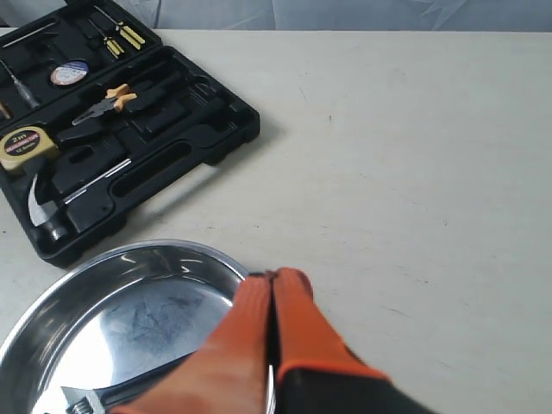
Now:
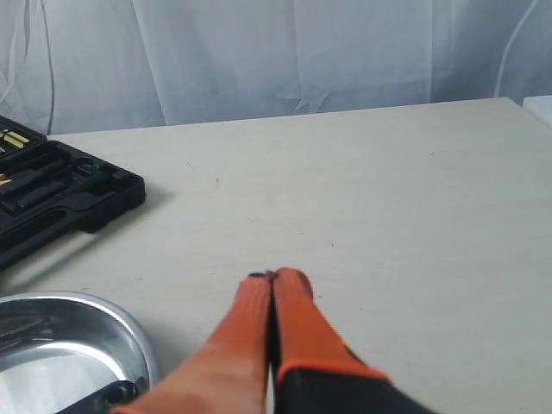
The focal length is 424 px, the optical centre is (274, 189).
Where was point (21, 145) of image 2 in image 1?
[138, 46]
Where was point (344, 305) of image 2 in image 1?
[449, 296]
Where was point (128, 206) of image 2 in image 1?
[244, 140]
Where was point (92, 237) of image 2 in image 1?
[214, 170]
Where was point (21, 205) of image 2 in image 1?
[150, 130]
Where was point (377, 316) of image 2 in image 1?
[479, 315]
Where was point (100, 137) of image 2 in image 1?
[211, 38]
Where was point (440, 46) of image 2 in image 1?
out of view
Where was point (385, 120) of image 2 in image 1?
[531, 54]
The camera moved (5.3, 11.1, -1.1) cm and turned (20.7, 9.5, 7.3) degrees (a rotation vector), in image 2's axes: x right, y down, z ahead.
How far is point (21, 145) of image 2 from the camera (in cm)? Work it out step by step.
Match in image 1: (138, 46)
Lens distortion: small
Corrected for the turn = (138, 46) rotated by (-20.7, -9.5, -7.3) degrees = (56, 223)
Parallax in y = 223 - 145 = 78 px
Pixels from centre = 223 - 189 = 34 px
Depth = (focal length * move down - pixels from centre * move ahead) / parallax = (424 * 11.1 - 34 * (-1.1)) / 78 = (4706.4 - (-37.4)) / 78 = 4743.8 / 78 = 60.8 cm
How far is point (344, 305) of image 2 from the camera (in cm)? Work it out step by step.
Match in image 1: (449, 296)
Lens distortion: small
Corrected for the turn = (449, 296) rotated by (-20.7, -9.5, -7.3) degrees = (415, 448)
Parallax in y = 448 - 305 = 143 px
Pixels from centre = 448 - 189 = 259 px
Depth = (focal length * move down - pixels from centre * move ahead) / parallax = (424 * 11.1 - 259 * (-1.1)) / 143 = (4706.4 - (-284.9)) / 143 = 4991.3 / 143 = 34.9 cm
